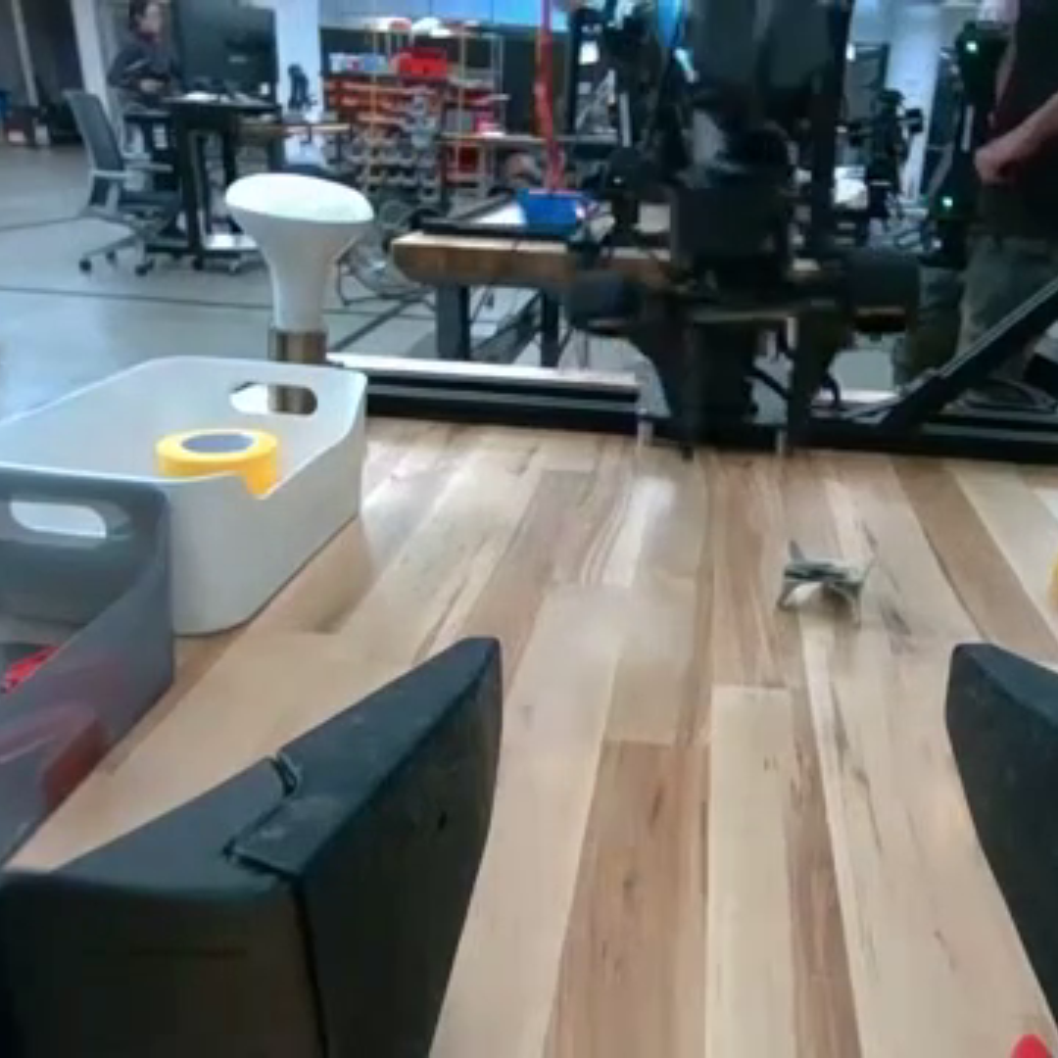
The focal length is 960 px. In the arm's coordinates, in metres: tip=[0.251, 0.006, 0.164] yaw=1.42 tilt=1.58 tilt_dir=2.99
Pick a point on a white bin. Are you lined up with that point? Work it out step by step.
White bin: pixel (245, 539)
Going straight down, the gripper lands: below the image
Error right in the image ≈ -0.197 m
Error up in the image ≈ 0.326 m
Image right, in the arm's axes = (cos(yaw), sin(yaw)) = (cos(1.42), sin(1.42)) = (0.150, 0.989)
Image up, in the arm's axes = (-sin(yaw), cos(yaw)) = (-0.989, 0.150)
Move = error right × image right + error up × image up = -0.197 × (0.150, 0.989) + 0.326 × (-0.989, 0.150) = (-0.352, -0.146) m
New position = tip + move = (0.251, 0.006) + (-0.352, -0.146) = (-0.101, -0.140) m
Distance to move = √((-0.352)² + (-0.146)²) = 0.381 m
Lined up (within 0.02 m)? 0.381 ≥ 0.02, so no
